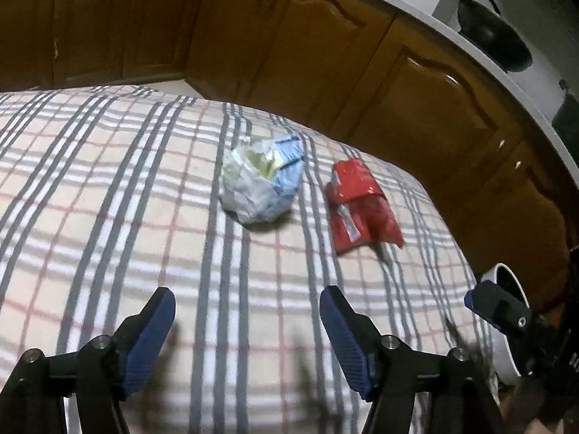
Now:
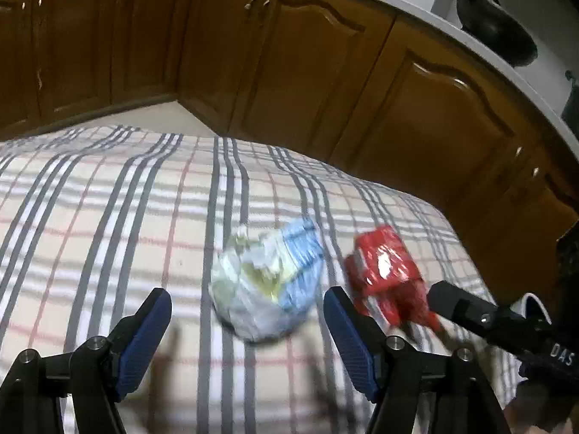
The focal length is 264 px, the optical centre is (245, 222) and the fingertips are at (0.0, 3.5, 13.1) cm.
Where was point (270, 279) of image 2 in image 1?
[265, 164]
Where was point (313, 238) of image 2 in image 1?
[297, 145]
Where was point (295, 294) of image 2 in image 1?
[283, 181]
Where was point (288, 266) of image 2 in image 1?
[278, 157]
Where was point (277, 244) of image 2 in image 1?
[271, 144]
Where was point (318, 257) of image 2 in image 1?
[300, 159]
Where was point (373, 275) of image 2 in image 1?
[345, 190]
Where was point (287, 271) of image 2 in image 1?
[277, 161]
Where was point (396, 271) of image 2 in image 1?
[365, 188]
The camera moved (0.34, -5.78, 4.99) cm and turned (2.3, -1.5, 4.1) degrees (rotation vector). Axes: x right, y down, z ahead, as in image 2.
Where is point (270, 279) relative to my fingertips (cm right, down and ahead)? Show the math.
Same point in image 1: (265, 164)
Lens distortion: small
With the camera's turn undone = (265, 164) rotated by (-2.3, 1.5, -4.1) degrees = (268, 173)
Parallax in y = 173 − 279 = -106 px
Pixels from centre = 173 − 222 = -49 px
Depth = (focal length × move down − pixels from centre × move ahead) / parallax = (264 × (-5.78) − (-49) × 4.99) / (-106) = (-1525.92 − (-244.51)) / (-106) = -1281.41 / (-106) = 12.1 cm
Right of the camera = (x − centre x) × depth / focal length = (270 − 245) × 12.1 / 264 = 1.1 cm
Down from the camera = (y − centre y) × depth / focal length = (279 − 222) × 12.1 / 264 = 2.6 cm
From the fingertips = (right, down, depth) − fingertips = (1.1, 2.6, 12.1) − (0.0, 3.5, 13.1) = (1.1, -0.9, -1.0) cm
If I closed now, would that point be between the fingertips? maybe
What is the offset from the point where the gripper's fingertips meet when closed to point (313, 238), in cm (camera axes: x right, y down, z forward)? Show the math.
Same point in image 1: (297, 145)
Lens distortion: small
With the camera's turn undone = (297, 145) rotated by (-2.3, 1.5, -4.1) degrees = (298, 152)
Parallax in y = 152 − 238 = -86 px
Pixels from centre = 152 − 222 = -70 px
Depth = (focal length × move down − pixels from centre × move ahead) / parallax = (264 × (-5.78) − (-70) × 4.99) / (-86) = (-1525.92 − (-349.3)) / (-86) = -1176.62 / (-86) = 13.7 cm
Right of the camera = (x − centre x) × depth / focal length = (313 − 245) × 13.7 / 264 = 3.5 cm
Down from the camera = (y − centre y) × depth / focal length = (238 − 222) × 13.7 / 264 = 0.8 cm
From the fingertips = (right, down, depth) − fingertips = (3.5, 0.8, 13.7) − (0.0, 3.5, 13.1) = (3.5, -2.7, 0.6) cm
If I closed now, would that point be between the fingertips? no
